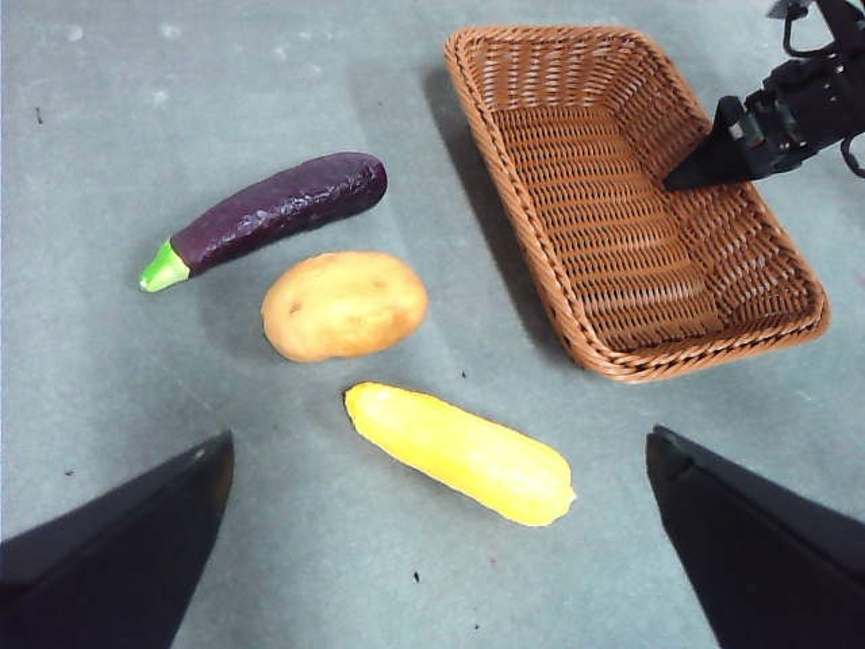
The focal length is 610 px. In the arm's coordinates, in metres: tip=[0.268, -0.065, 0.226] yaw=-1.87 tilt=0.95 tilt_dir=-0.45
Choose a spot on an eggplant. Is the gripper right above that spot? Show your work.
Eggplant: at (268, 208)
Going straight down, the gripper lands at: (352, 610)
Offset right in the image ≈ -0.074 m
Offset up in the image ≈ 0.219 m
Image right, in the arm's axes = (cos(yaw), sin(yaw)) = (cos(-1.87), sin(-1.87)) = (-0.295, -0.956)
Image up, in the arm's axes = (-sin(yaw), cos(yaw)) = (0.956, -0.295)
Move = offset right · image right + offset up · image up = -0.074 · (-0.295, -0.956) + 0.219 · (0.956, -0.295) = (0.231, 0.006) m
New position = tip + move = (0.268, -0.065) + (0.231, 0.006) = (0.499, -0.059) m
Length of the move = √(0.231² + 0.006²) = 0.231 m
Lined up (within 0.02 m)? 0.231 ≥ 0.02, so no
